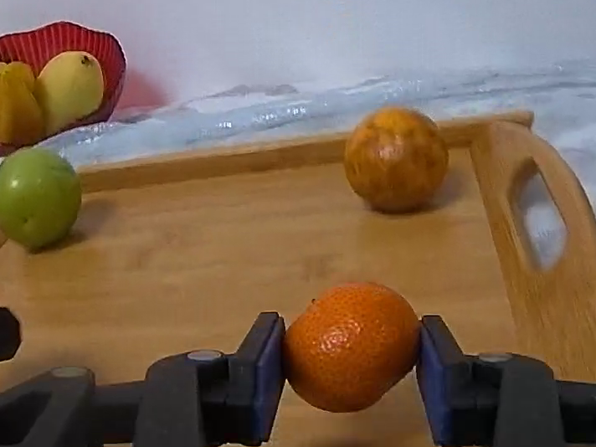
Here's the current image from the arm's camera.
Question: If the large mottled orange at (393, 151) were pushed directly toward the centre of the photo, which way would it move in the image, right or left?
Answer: Left.

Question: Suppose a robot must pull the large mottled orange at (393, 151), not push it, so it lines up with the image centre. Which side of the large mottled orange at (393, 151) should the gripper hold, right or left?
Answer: Left.

